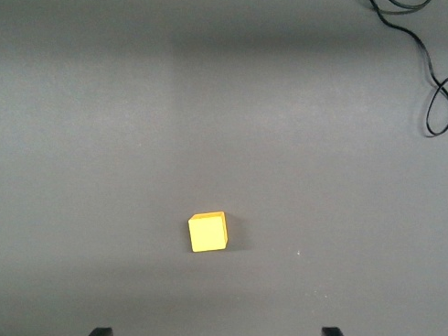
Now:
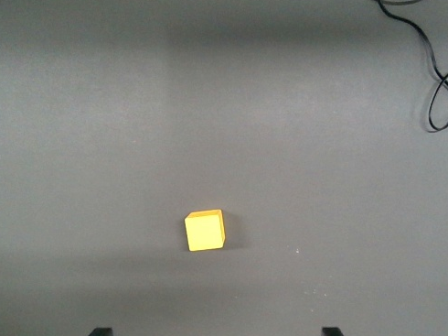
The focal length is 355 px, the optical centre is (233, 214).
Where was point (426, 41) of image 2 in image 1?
[423, 49]
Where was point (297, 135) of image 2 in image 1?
[298, 140]
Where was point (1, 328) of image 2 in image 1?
[6, 328]
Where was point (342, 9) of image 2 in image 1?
[342, 18]
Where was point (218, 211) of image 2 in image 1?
[221, 213]
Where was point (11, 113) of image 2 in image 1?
[20, 117]
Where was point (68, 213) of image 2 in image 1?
[74, 215]
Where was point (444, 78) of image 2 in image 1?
[441, 84]
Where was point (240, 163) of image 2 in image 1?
[242, 166]
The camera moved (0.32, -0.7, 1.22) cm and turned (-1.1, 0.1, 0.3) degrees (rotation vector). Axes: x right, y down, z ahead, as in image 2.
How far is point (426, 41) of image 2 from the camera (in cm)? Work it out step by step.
In image 1: (423, 49)
Lens distortion: small
With the camera's turn undone = (423, 49) rotated by (1.1, -0.1, -0.3) degrees = (423, 40)
Parallax in x = 423 − 426 = -3 px, too small to triangulate
Depth by eye ≈ 50.6 cm
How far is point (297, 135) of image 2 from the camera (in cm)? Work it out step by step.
In image 1: (298, 140)
Lens distortion: small
With the camera's turn undone = (298, 140) rotated by (1.1, -0.1, -0.3) degrees = (297, 133)
Parallax in y = 133 − 135 = -2 px, too small to triangulate
Depth by eye ≈ 53.8 cm
